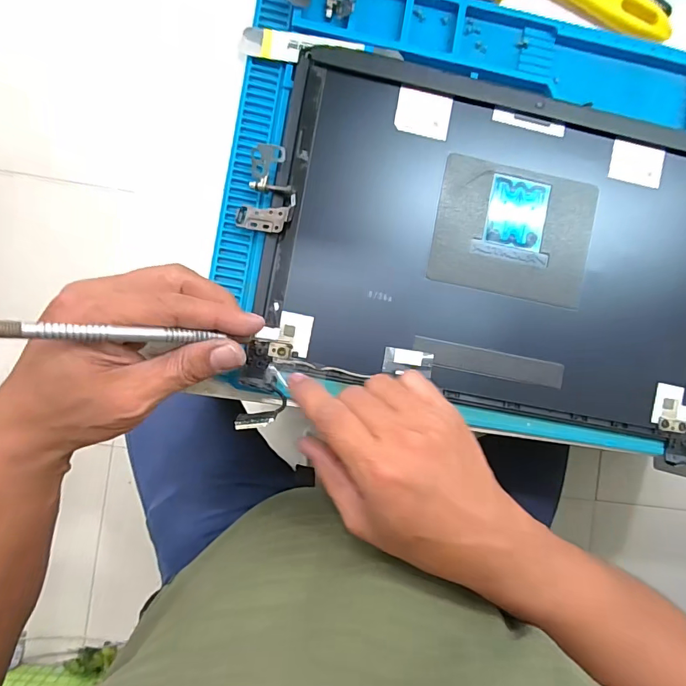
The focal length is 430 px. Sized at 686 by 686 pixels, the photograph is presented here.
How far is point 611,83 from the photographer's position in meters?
0.356

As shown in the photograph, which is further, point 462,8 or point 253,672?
point 462,8

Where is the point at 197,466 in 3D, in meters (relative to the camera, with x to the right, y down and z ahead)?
(-0.166, 0.144, 0.489)

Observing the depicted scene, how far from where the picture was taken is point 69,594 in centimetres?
99.7

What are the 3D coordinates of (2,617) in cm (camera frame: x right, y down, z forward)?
(-21.6, 17.6, 27.1)

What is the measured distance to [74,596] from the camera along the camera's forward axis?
1002 mm

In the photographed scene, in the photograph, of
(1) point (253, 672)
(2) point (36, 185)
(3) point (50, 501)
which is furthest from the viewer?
(2) point (36, 185)

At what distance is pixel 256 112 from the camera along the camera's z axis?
0.338 meters

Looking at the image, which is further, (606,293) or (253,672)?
(606,293)

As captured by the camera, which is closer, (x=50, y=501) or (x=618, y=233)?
(x=50, y=501)

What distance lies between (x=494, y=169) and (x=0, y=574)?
42.8 cm

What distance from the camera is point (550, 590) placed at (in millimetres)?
239

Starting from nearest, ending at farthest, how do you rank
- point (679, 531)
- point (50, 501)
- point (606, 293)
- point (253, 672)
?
point (253, 672) → point (50, 501) → point (606, 293) → point (679, 531)

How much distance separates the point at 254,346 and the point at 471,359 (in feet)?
0.529

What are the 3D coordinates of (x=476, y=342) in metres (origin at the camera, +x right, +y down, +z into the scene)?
(0.104, 0.001, 0.326)

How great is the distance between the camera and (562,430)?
32.2 centimetres

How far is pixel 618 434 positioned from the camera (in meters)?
0.322

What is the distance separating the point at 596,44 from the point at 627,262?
0.176 m

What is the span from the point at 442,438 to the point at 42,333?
0.209 m

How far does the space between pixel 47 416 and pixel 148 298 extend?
0.267 feet

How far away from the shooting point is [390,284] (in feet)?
1.059

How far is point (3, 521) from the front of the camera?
0.254 meters

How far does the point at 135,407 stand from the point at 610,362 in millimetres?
339
